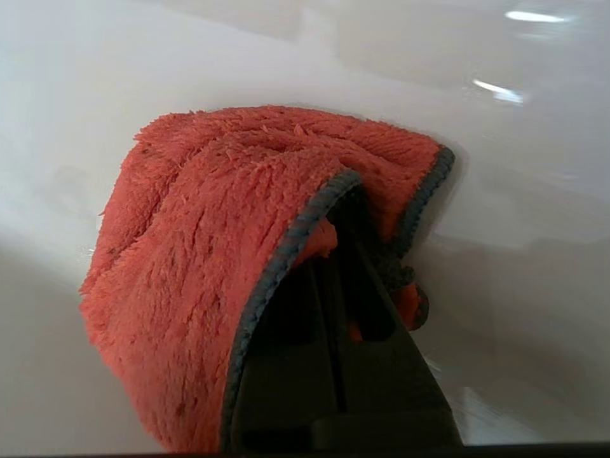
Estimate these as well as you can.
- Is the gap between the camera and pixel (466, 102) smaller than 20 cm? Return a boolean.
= True
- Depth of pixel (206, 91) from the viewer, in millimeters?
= 129
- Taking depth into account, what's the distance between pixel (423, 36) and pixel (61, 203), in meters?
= 0.15
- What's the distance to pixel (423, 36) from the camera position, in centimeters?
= 10
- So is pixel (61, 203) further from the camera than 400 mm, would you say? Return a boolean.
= False
